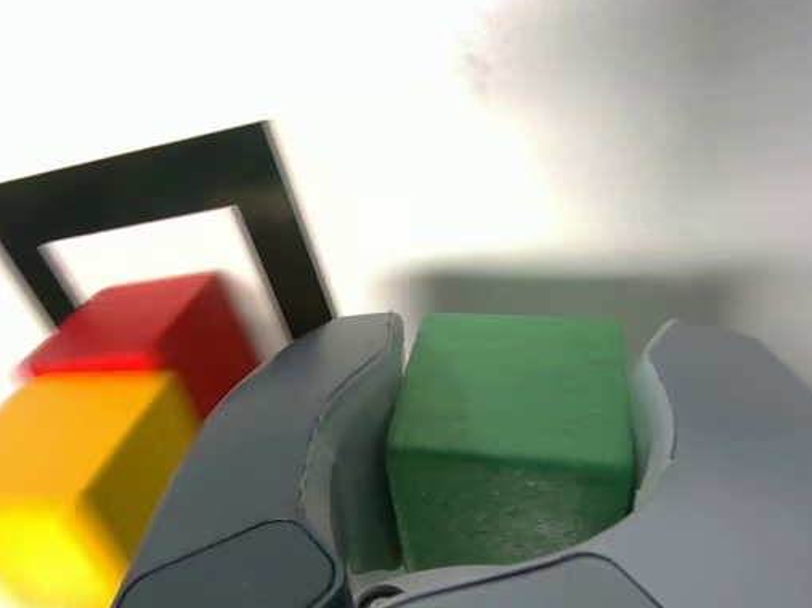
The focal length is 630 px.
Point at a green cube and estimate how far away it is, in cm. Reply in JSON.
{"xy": [512, 433], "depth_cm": 10.5}
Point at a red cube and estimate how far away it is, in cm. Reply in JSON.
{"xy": [154, 332], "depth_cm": 14.9}
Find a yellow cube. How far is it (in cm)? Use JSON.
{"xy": [55, 480], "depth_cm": 11.9}
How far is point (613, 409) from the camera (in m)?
0.105
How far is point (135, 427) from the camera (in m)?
0.131
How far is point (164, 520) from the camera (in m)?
0.079
